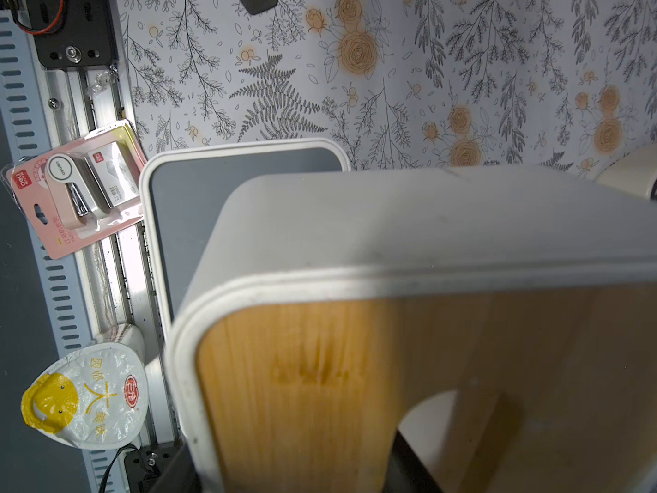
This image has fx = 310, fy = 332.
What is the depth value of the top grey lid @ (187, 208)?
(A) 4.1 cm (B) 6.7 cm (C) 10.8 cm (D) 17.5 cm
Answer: D
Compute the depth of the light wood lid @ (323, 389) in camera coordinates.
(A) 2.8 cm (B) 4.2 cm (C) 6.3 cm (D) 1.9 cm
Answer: C
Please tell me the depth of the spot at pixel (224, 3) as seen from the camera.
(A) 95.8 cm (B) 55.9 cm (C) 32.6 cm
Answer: C
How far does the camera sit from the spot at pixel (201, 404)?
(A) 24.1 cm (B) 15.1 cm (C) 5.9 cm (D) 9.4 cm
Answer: C
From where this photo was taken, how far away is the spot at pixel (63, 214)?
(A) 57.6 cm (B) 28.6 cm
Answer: B
